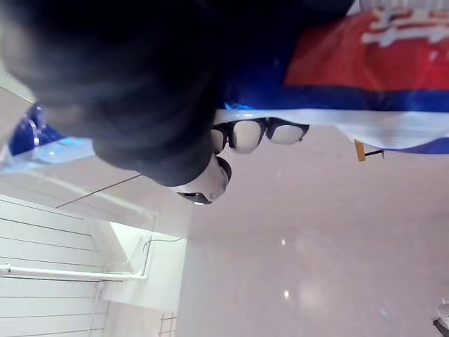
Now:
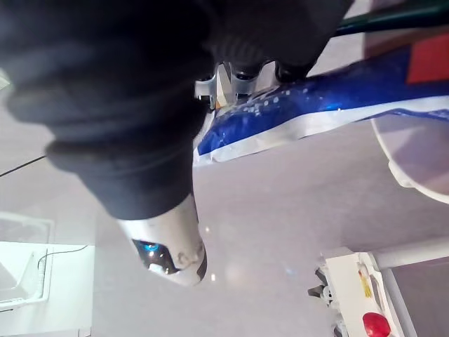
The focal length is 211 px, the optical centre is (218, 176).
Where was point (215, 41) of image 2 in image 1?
on the gripper
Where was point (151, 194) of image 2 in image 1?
on the gripper
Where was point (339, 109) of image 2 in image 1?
moved
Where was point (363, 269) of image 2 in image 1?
out of view
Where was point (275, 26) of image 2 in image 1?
on the gripper
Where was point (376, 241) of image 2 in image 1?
out of view
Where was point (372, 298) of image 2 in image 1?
out of view
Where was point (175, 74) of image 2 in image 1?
on the gripper
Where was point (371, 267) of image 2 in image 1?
out of view
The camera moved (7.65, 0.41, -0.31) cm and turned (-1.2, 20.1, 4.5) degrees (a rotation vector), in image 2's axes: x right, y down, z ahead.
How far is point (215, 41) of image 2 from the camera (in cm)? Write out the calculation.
Match in image 1: it moves with the camera, so can't triangulate
Estimated depth ~ 6.1 cm
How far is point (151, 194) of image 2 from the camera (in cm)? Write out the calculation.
Match in image 1: it moves with the camera, so can't triangulate
Estimated depth ~ 6.8 cm
